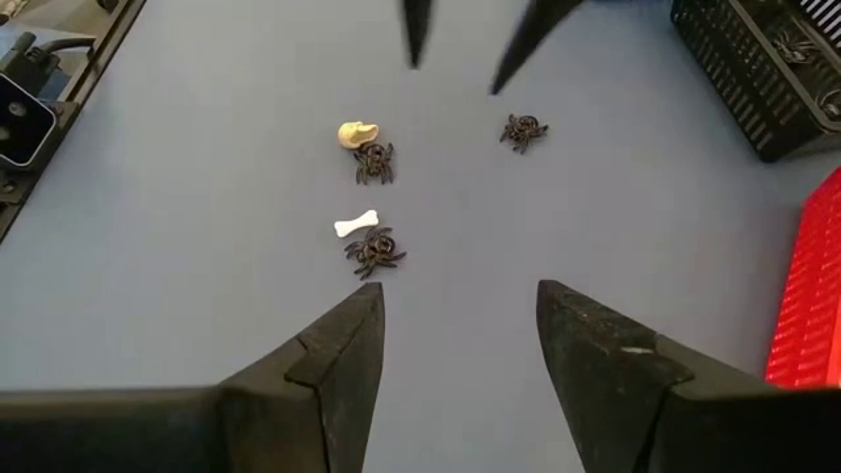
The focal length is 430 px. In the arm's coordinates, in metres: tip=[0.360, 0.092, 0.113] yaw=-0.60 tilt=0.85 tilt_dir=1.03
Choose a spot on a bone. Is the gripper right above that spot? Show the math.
Bone: pixel (346, 227)
Spot straight below the gripper: (455, 381)
Offset right in the picture ≈ -0.059 m
Offset up in the picture ≈ 0.083 m
Picture right, in the arm's axes = (cos(yaw), sin(yaw)) = (cos(-0.60), sin(-0.60)) = (0.825, -0.565)
Picture up, in the arm's axes = (-sin(yaw), cos(yaw)) = (0.565, 0.825)
Move = offset right · picture right + offset up · picture up = -0.059 · (0.825, -0.565) + 0.083 · (0.565, 0.825) = (-0.002, 0.102) m
Goal = tip + move = (0.360, 0.092) + (-0.002, 0.102) = (0.358, 0.194) m
Distance to move = √((-0.002)² + 0.102²) = 0.102 m
Lined up (within 0.02 m)? 0.102 ≥ 0.02, so no
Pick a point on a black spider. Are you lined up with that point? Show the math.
Black spider: pixel (523, 129)
Spot straight below the gripper: (455, 381)
Offset right in the picture ≈ 0.048 m
Offset up in the picture ≈ 0.150 m
Picture right, in the arm's axes = (cos(yaw), sin(yaw)) = (cos(-0.60), sin(-0.60)) = (0.825, -0.565)
Picture up, in the arm's axes = (-sin(yaw), cos(yaw)) = (0.565, 0.825)
Move = offset right · picture right + offset up · picture up = 0.048 · (0.825, -0.565) + 0.150 · (0.565, 0.825) = (0.124, 0.097) m
Goal = tip + move = (0.360, 0.092) + (0.124, 0.097) = (0.484, 0.189) m
Distance to move = √(0.124² + 0.097²) = 0.157 m
Lined up (within 0.02 m)? 0.157 ≥ 0.02, so no
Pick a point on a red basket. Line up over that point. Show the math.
Red basket: pixel (804, 360)
Spot straight below the gripper: (455, 381)
Offset right in the picture ≈ 0.144 m
Offset up in the picture ≈ 0.002 m
Picture right, in the arm's axes = (cos(yaw), sin(yaw)) = (cos(-0.60), sin(-0.60)) = (0.825, -0.565)
Picture up, in the arm's axes = (-sin(yaw), cos(yaw)) = (0.565, 0.825)
Move = offset right · picture right + offset up · picture up = 0.144 · (0.825, -0.565) + 0.002 · (0.565, 0.825) = (0.120, -0.080) m
Goal = tip + move = (0.360, 0.092) + (0.120, -0.080) = (0.480, 0.012) m
Distance to move = √(0.120² + (-0.080)²) = 0.144 m
Lined up already (within 0.02 m)? 0.144 ≥ 0.02, so no
